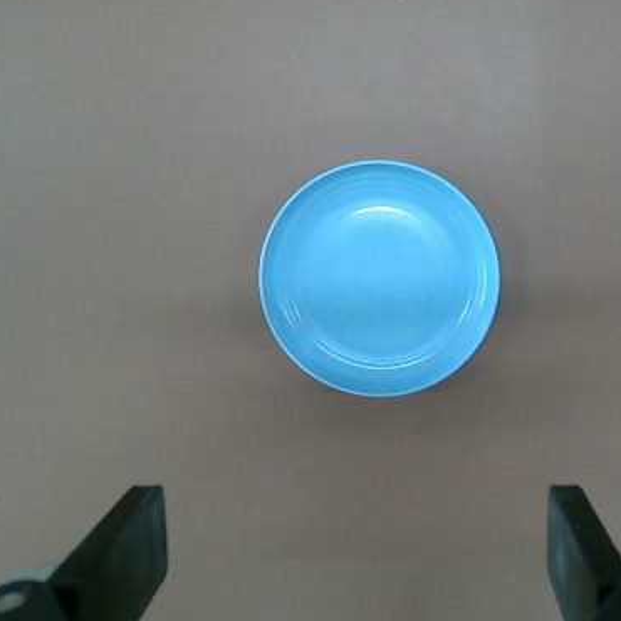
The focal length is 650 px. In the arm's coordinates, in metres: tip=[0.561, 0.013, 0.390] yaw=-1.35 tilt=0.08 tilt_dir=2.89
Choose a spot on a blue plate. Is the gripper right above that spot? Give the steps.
Blue plate: at (378, 259)
Where the gripper would land: (404, 253)
Offset right in the picture ≈ -0.022 m
Offset up in the picture ≈ -0.004 m
Picture right, in the arm's axes = (cos(yaw), sin(yaw)) = (cos(-1.35), sin(-1.35)) = (0.219, -0.976)
Picture up, in the arm's axes = (-sin(yaw), cos(yaw)) = (0.976, 0.219)
Move = offset right × picture right + offset up × picture up = -0.022 × (0.219, -0.976) + (-0.004) × (0.976, 0.219) = (-0.009, 0.021) m
Target = tip + move = (0.561, 0.013) + (-0.009, 0.021) = (0.552, 0.034) m
Distance to move = √((-0.009)² + 0.021²) = 0.023 m
Lined up (within 0.02 m)? 0.023 ≥ 0.02, so no
